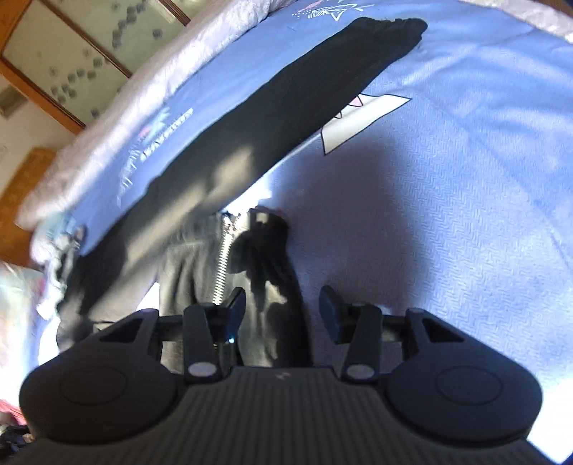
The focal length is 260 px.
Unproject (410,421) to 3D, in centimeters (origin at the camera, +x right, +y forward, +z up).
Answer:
(2.5, 3.8, -3.7)

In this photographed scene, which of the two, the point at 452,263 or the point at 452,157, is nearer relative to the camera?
the point at 452,263

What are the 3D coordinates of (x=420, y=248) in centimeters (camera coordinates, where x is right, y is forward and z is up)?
(8.7, 15.0, -1.1)

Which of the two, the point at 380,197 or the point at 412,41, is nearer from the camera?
the point at 380,197

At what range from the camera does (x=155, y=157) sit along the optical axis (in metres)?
0.510

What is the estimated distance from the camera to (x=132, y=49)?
152.1cm

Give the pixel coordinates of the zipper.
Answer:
(222, 265)

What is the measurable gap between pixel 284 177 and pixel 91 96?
7.983ft

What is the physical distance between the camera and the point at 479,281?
11.9cm

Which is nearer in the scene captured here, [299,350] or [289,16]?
[299,350]

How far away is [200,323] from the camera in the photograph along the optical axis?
7.9cm

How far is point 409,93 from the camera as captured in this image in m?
0.207

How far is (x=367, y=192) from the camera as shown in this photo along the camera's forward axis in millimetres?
190

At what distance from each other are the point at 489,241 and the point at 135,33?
2359 millimetres

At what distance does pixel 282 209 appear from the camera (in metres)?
0.228

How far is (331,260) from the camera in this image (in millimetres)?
183

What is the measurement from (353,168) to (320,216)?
1.91 inches

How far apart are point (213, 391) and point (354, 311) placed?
63mm
